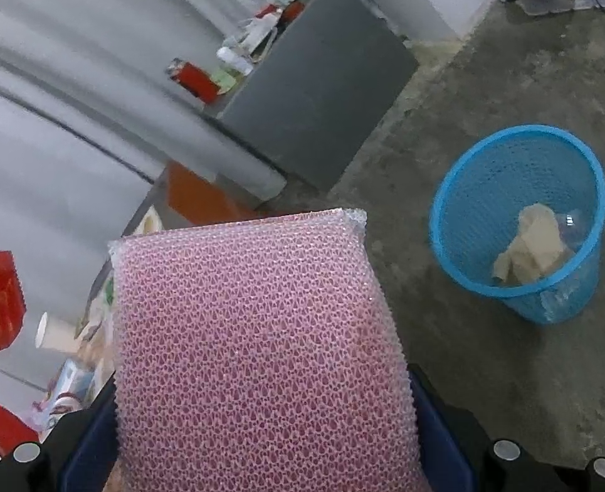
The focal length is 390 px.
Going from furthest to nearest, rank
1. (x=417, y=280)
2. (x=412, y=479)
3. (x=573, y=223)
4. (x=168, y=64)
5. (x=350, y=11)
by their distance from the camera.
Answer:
(x=168, y=64) > (x=350, y=11) > (x=417, y=280) > (x=573, y=223) > (x=412, y=479)

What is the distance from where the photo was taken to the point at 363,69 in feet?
3.459

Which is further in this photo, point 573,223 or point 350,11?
point 350,11

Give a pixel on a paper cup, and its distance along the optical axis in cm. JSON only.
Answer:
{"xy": [55, 331], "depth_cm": 59.6}

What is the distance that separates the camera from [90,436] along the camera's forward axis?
0.067 m

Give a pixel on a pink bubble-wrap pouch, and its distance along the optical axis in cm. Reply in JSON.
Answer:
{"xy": [261, 379], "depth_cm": 9.0}

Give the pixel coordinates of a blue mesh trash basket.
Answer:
[518, 216]

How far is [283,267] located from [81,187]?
1300 millimetres

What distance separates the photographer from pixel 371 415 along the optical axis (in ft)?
0.289

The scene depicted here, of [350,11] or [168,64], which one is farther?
[168,64]

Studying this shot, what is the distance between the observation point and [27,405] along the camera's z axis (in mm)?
1218

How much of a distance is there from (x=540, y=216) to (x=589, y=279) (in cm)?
13.2

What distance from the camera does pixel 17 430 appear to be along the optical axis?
0.141 m

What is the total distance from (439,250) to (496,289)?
10.4 cm

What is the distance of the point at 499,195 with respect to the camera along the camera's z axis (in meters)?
0.549

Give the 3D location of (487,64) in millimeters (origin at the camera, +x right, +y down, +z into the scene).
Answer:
(513, -497, 890)

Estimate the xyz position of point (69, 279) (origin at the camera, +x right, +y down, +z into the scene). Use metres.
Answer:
(-0.857, 0.114, 1.244)

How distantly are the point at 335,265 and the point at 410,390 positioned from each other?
40 millimetres

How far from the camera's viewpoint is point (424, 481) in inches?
3.30

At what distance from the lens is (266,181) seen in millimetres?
1365
